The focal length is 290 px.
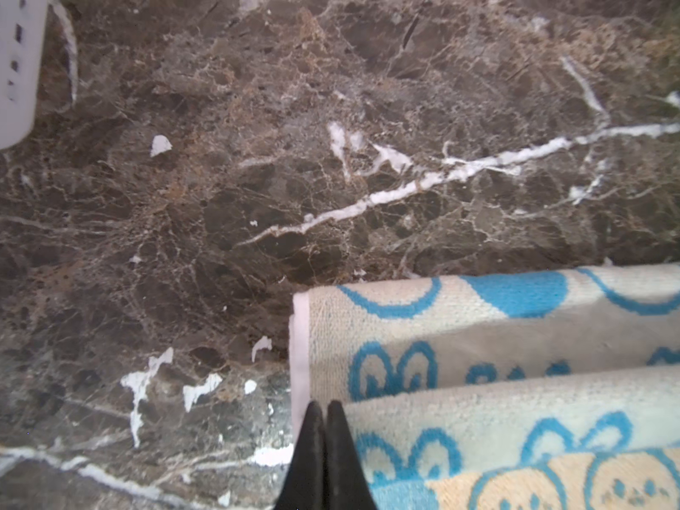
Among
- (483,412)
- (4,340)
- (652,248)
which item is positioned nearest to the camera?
(483,412)

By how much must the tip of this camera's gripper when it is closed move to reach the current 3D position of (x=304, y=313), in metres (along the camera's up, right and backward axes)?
(0.029, -0.008, -0.019)

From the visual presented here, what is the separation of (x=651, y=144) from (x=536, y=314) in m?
0.12

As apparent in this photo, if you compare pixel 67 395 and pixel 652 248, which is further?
pixel 652 248

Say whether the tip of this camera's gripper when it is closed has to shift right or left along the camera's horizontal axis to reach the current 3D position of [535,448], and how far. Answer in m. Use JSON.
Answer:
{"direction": "right", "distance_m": 0.076}

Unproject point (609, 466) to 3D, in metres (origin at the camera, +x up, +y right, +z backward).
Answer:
(-0.082, 0.111, -0.126)

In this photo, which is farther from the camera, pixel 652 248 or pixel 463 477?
pixel 652 248

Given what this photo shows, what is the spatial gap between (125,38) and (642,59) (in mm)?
260

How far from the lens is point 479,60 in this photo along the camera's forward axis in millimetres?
149

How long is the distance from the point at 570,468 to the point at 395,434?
8.4 cm

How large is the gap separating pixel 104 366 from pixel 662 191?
29.1 cm

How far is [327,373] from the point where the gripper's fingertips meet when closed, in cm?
2.0

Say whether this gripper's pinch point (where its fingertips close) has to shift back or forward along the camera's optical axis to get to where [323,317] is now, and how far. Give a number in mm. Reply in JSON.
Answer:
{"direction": "forward", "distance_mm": 19}

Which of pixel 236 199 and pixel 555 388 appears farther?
pixel 236 199

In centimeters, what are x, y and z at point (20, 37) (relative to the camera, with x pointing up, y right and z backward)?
(8.1, -12.7, -10.5)

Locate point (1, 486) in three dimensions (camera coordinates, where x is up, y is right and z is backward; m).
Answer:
(-0.100, -0.157, -0.122)

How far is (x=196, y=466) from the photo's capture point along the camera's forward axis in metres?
0.13

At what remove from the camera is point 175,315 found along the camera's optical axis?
5.17 inches

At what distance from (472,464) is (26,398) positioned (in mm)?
193

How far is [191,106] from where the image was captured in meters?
0.13

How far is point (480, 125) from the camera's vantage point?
0.15 meters

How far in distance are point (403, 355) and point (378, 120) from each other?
0.340ft

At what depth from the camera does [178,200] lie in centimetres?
13.2

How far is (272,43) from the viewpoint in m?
0.14

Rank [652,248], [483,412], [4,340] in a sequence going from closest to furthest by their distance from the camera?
[483,412] → [4,340] → [652,248]

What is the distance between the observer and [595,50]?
0.512 feet

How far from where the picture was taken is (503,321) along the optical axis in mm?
126
